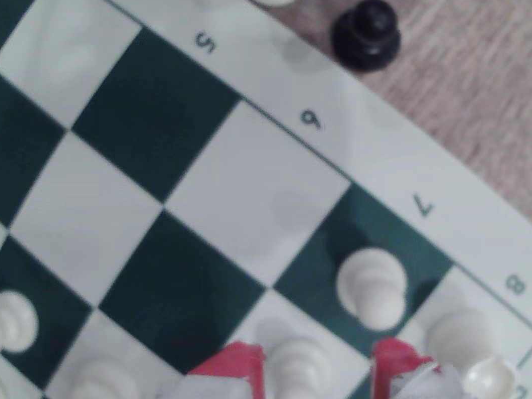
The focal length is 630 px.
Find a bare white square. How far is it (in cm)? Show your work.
Pixel: (263, 183)
Edge pixels: (201, 152), (310, 236)
Apparent span = sqrt((310 - 201)^2 + (236 - 152)^2) = 138 px
True span: about 3.7 cm
Distance = focal length * true span / apparent span = 630 * 3.7 / 138 = 16.9 cm
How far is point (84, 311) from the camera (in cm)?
17.2
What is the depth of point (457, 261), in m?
0.17
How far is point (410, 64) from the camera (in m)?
0.16
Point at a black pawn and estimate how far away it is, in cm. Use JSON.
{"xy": [366, 34], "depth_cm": 13.7}
